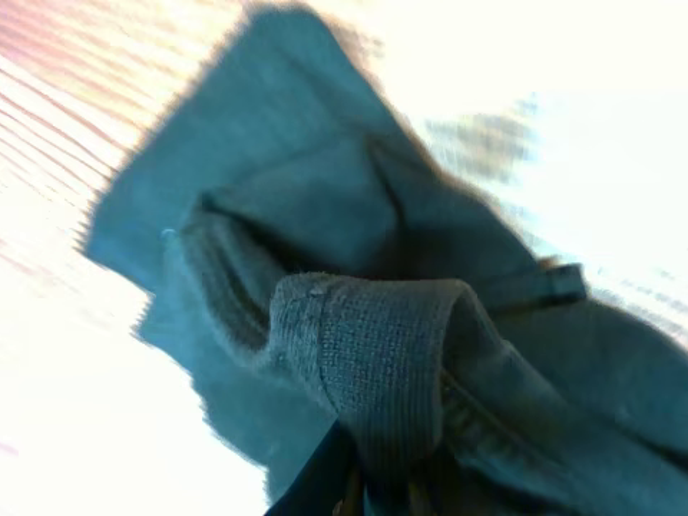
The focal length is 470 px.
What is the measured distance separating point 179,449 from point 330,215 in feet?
0.414

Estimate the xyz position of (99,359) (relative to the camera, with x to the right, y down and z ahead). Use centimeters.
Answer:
(-10.8, 4.5, 21.4)

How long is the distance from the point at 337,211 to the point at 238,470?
0.120 metres

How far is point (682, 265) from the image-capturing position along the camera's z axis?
13.8 cm

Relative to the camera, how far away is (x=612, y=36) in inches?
5.35

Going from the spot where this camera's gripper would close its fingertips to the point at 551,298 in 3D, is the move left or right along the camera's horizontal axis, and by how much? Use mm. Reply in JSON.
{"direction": "right", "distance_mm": 61}

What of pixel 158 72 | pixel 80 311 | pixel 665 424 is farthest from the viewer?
pixel 80 311

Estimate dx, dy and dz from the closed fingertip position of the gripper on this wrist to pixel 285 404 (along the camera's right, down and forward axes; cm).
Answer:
(-2.9, 2.0, 8.1)

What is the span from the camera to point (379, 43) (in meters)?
0.158

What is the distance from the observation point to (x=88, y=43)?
0.194 meters

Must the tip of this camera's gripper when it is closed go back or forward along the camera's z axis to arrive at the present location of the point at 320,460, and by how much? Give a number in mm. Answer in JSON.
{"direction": "back", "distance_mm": 28}

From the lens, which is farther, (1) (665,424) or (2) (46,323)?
(2) (46,323)

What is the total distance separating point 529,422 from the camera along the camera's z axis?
0.463 ft

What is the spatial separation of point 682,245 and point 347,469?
13.2 centimetres

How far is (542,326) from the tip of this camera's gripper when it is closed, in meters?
0.079

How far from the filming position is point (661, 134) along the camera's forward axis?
13.5cm

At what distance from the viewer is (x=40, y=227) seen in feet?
0.702

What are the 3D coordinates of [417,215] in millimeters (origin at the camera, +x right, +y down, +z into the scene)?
(25, -14, 157)

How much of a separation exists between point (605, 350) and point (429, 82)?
0.346 ft

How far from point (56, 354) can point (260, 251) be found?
0.122 meters

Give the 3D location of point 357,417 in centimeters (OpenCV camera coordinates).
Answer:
(0.2, 2.7, 8.0)

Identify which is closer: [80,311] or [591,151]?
[591,151]

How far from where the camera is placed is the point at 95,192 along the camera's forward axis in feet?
0.665

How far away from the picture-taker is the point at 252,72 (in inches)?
6.72

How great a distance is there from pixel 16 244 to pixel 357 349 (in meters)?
0.204

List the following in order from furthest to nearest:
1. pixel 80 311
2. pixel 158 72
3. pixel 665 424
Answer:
pixel 80 311
pixel 158 72
pixel 665 424
